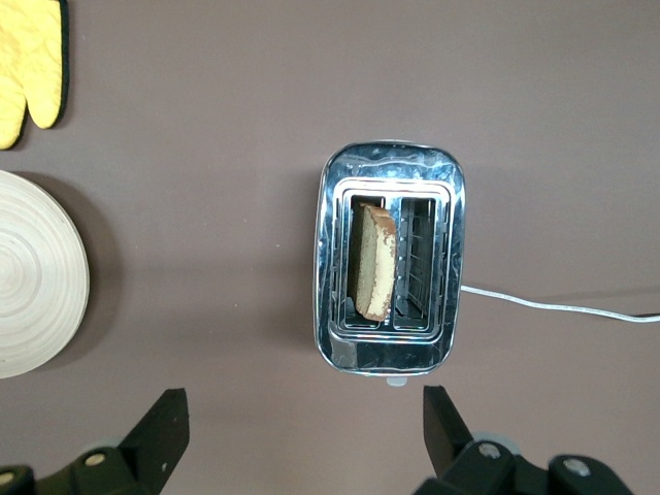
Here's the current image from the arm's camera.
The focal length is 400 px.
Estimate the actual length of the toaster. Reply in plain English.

It's about 25 centimeters long.

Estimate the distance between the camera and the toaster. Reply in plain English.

The toaster sits about 42 centimeters away.

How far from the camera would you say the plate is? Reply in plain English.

Maybe 57 centimeters.

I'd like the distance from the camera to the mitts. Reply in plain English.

Approximately 55 centimeters.

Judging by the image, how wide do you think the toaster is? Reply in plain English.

It measures about 15 centimeters.

